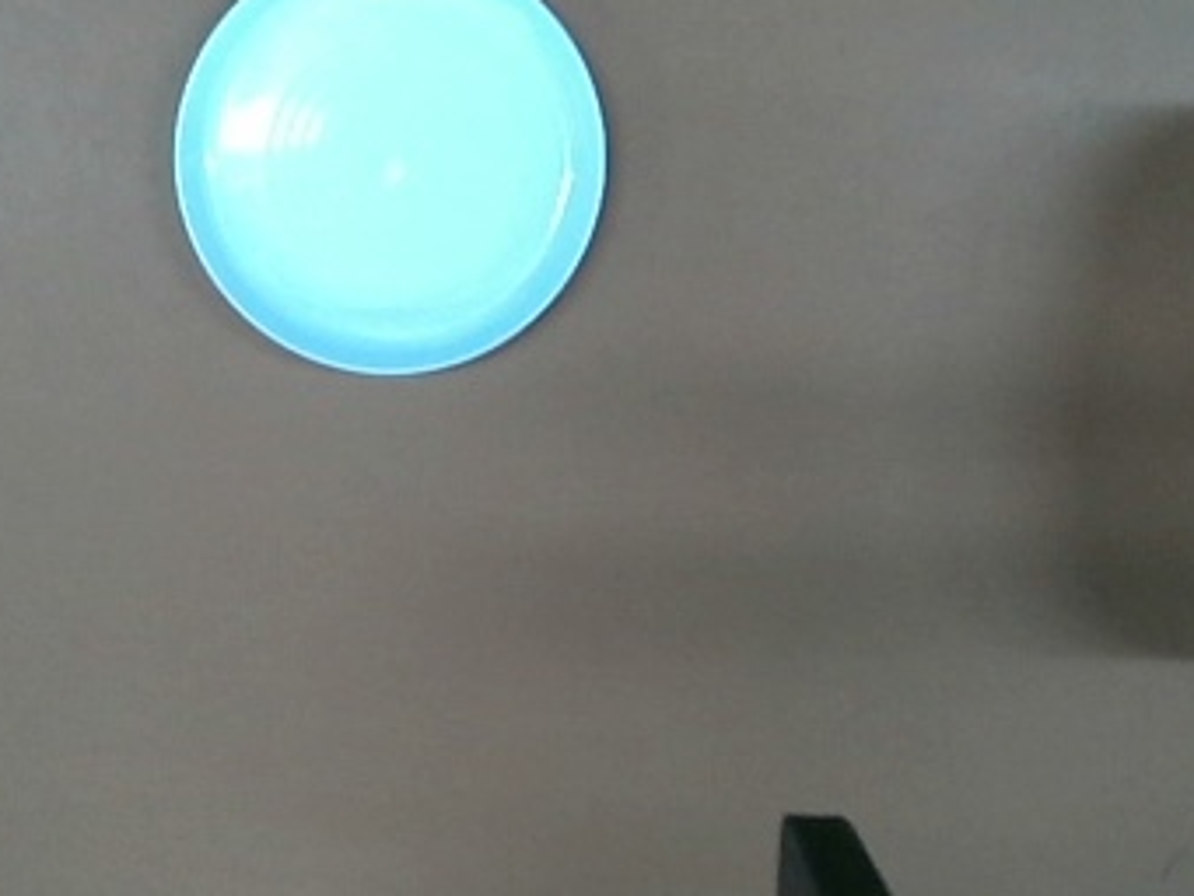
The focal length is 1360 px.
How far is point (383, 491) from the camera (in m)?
0.620
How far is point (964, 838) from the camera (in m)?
0.648
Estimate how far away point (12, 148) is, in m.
0.597
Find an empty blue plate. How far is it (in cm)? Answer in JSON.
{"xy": [386, 155], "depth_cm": 59.4}
